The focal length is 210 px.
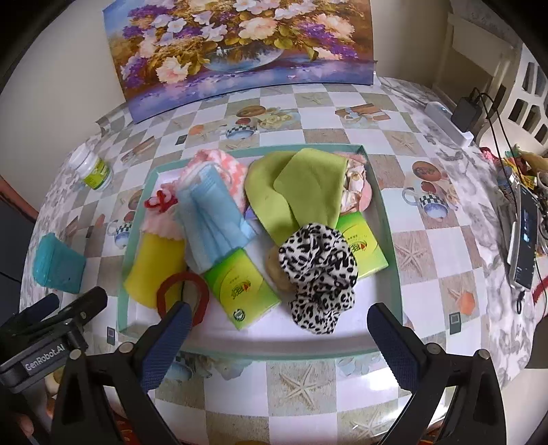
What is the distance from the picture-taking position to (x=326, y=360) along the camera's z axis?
17.3 cm

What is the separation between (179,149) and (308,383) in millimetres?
384

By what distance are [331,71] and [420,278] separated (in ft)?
1.402

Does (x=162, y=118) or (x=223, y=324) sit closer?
(x=223, y=324)

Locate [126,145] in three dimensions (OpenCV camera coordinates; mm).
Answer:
(-348, -219, 356)

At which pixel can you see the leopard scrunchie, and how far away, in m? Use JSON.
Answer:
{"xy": [319, 270], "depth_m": 0.169}

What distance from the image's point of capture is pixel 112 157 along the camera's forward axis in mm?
351

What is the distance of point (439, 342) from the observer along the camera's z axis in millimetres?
159

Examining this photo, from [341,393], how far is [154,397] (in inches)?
8.26

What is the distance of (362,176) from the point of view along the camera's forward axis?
213mm

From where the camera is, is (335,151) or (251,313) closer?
(251,313)

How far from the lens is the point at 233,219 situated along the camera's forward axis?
191mm

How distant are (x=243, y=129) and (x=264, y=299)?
26.9 cm

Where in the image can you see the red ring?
(183, 294)

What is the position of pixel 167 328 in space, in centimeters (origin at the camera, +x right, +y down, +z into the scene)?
(-4.8, 3.8, 7.7)

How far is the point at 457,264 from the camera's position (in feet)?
0.617

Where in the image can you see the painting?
(240, 45)

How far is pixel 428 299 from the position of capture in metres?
0.180

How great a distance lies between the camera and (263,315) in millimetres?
180

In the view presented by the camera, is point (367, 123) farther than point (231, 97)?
No
